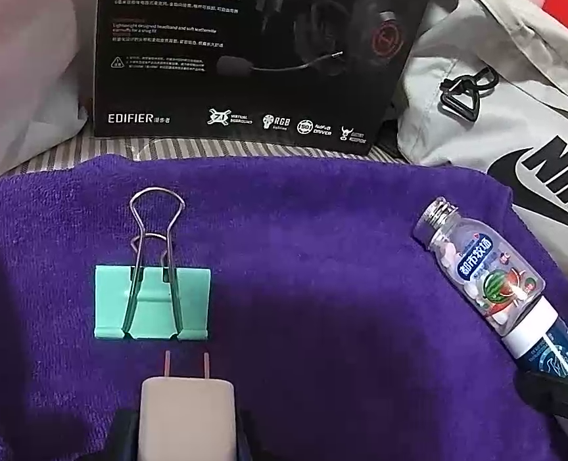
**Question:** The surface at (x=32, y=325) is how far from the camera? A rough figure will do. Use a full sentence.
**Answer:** Seen from the camera, the surface at (x=32, y=325) lies at a depth of 12 cm.

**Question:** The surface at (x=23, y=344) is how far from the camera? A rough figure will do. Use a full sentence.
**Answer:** Seen from the camera, the surface at (x=23, y=344) lies at a depth of 11 cm.

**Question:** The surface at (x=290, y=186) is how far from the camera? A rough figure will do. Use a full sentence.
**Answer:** Seen from the camera, the surface at (x=290, y=186) lies at a depth of 20 cm.

